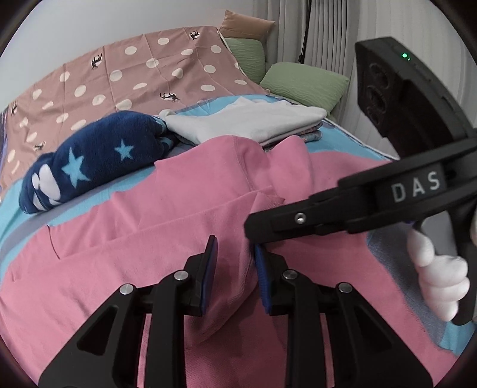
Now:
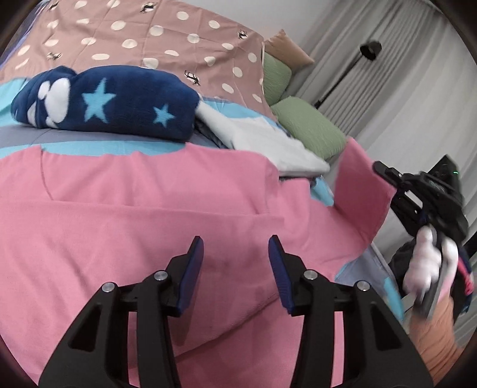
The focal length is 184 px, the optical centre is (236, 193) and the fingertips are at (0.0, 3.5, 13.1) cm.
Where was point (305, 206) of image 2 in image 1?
[301, 165]
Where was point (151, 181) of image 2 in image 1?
[129, 212]
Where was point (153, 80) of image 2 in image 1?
[104, 127]
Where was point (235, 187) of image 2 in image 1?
[212, 180]
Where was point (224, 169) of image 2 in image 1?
[195, 168]
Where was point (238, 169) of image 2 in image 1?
[209, 161]
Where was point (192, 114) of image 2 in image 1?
[147, 136]
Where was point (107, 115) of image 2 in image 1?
[87, 175]
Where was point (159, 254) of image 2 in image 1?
[137, 274]
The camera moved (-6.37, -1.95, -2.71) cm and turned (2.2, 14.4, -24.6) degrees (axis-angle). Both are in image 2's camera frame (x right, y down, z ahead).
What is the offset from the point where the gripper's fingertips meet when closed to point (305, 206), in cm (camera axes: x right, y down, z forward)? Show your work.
Same point in image 1: (301, 165)
Lens distortion: small
Corrected for the turn = (301, 165) rotated by (-2.2, -14.4, 24.6) degrees = (257, 192)
Parallax in x = 257 − 305 = -48 px
Pixels from centre = 257 − 236 = 21 px
Depth = (focal length × move right − pixels from centre × move ahead) / parallax = (184 × (-6.37) − 21 × (-2.71)) / (-48) = (-1172.08 − (-56.91)) / (-48) = -1115.17 / (-48) = 23.2 cm
Right of the camera ≈ 9.1 cm
Down from the camera ≈ 1.7 cm
From the fingertips = (right, down, depth) − fingertips = (9.1, 1.7, 23.2) − (0.0, 3.5, 13.1) = (9.1, -1.8, 10.1) cm
If I closed now, would that point be between the fingertips? no
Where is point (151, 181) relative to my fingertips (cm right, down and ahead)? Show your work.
Same point in image 1: (129, 212)
Lens distortion: too large to triangulate
Depth by eye ≈ 15.3 cm
Right of the camera ≈ -7.7 cm
Down from the camera ≈ -1.1 cm
From the fingertips = (right, down, depth) − fingertips = (-7.7, -1.1, 15.3) − (0.0, 3.5, 13.1) = (-7.7, -4.6, 2.2) cm
If I closed now, would that point be between the fingertips? no
